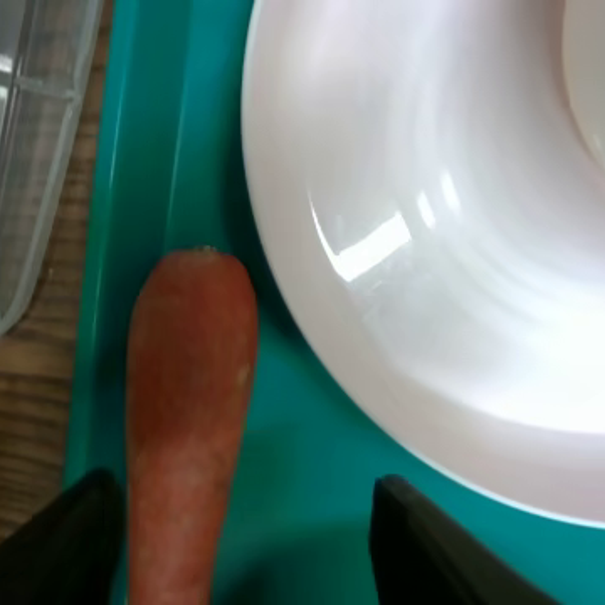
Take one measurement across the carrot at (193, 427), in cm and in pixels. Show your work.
Actual size ≈ 2.6 cm
Endpoints: (126, 424), (242, 430)
Size in pixels = √((242 − 126)² + (430 − 424)²) = 116 px
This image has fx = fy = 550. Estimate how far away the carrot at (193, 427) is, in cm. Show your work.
Distance = focal length × actual size ÷ size in pixels = 550 × 2.6 ÷ 116 = 12.3 cm
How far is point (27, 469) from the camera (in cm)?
15.0
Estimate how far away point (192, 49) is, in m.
0.14
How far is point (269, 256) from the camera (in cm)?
11.9
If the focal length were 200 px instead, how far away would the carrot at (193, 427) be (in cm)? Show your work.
Distance = focal length × actual size ÷ size in pixels = 200 × 2.6 ÷ 116 = 4.5 cm
